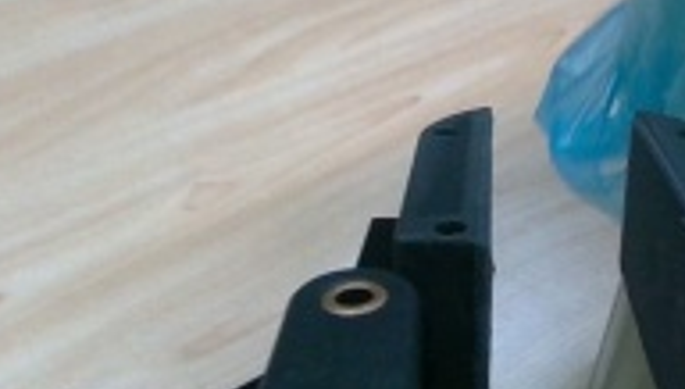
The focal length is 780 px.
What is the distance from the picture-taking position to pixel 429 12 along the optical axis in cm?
39.4

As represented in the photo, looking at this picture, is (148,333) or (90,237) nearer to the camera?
(148,333)

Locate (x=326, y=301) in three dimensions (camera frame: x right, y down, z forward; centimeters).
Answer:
(-0.1, 1.0, 7.5)

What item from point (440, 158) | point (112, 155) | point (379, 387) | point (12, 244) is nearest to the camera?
point (379, 387)

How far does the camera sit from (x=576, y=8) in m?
0.40

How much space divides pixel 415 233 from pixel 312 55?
29.6 centimetres

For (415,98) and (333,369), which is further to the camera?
(415,98)

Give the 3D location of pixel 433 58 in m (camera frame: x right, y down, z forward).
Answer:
(0.044, -0.065, 0.368)

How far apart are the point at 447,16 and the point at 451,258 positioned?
33.1cm

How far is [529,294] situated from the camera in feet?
0.91

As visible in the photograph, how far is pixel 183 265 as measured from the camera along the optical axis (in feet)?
0.93

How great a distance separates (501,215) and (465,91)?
0.250 feet

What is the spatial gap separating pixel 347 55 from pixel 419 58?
0.03 meters

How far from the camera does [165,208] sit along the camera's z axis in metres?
0.30

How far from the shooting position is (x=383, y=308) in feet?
0.24

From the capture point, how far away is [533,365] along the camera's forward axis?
0.843 feet

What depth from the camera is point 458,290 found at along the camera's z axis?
7.9 centimetres

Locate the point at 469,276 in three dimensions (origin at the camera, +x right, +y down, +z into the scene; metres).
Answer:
(0.013, 0.008, 0.078)

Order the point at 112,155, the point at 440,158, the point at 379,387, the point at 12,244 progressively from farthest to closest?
1. the point at 112,155
2. the point at 12,244
3. the point at 440,158
4. the point at 379,387

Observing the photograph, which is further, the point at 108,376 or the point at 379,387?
the point at 108,376

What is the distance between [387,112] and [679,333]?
26.8 centimetres

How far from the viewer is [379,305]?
0.07 meters

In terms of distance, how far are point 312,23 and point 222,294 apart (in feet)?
0.53
